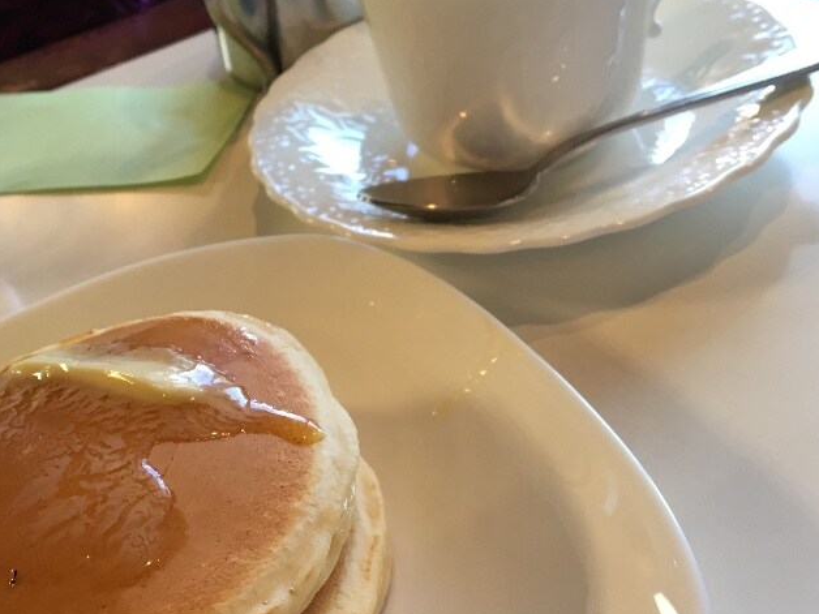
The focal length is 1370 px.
### Say how far the spoon handle seen at x=712, y=94 is from the pancake on plate seen at x=78, y=550.
Around 192 millimetres.

### Figure out the length of the white saucer.
Estimated 145 millimetres.

### How far apart are the white saucer seen at x=582, y=194 and the green paper napkin seen at x=77, y=136 in real space, point to point?
About 181 millimetres, straight-line.

### Camera-to-green paper napkin range?
It's roughly 441 millimetres from the lens.

